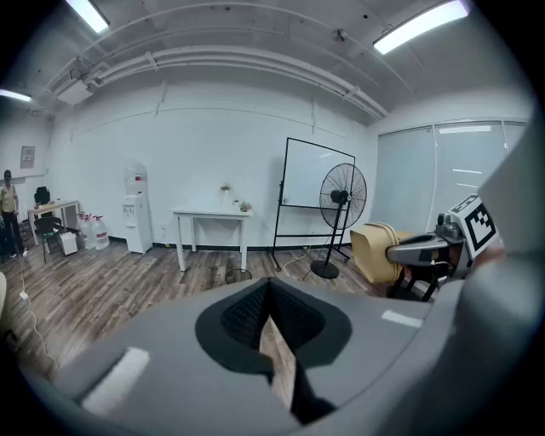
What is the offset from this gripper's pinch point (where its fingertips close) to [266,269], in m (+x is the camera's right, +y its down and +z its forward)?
(-0.056, 0.671, 1.509)

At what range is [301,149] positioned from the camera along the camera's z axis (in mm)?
1613

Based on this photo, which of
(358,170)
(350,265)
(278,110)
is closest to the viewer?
(358,170)

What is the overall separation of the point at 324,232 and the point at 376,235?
7.623 feet

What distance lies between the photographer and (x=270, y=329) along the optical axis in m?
0.82

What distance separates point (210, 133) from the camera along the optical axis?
5.104 ft

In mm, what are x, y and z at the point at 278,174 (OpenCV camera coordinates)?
(141, -615, 1919)

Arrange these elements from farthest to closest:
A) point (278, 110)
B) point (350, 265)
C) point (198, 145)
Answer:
point (350, 265) → point (278, 110) → point (198, 145)

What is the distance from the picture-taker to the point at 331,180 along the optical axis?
1438 mm

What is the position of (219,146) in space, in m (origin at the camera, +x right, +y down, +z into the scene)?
(-0.715, -0.979, 1.627)

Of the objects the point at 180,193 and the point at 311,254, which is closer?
the point at 180,193

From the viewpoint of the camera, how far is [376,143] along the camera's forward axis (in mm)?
2252

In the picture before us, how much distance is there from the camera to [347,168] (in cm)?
136.6

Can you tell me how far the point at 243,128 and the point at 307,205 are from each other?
1474 mm

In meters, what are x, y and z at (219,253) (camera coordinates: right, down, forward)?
(-0.781, 0.597, 1.868)

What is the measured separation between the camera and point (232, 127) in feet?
5.27

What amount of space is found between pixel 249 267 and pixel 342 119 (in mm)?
3100

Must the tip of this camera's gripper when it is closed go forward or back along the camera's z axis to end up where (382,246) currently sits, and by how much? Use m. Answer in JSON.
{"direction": "forward", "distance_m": 0.066}

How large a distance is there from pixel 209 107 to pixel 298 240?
102.22 inches

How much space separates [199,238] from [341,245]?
2.77 meters

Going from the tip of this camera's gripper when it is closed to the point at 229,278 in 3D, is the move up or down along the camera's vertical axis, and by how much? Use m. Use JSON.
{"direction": "down", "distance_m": 0.683}

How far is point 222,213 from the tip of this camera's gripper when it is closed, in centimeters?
125.8

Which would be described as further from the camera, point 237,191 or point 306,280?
point 237,191

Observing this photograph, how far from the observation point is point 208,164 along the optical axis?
1648 millimetres

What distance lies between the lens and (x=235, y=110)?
61.24 inches

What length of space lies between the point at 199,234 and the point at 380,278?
2.10 metres

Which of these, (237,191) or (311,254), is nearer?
(237,191)
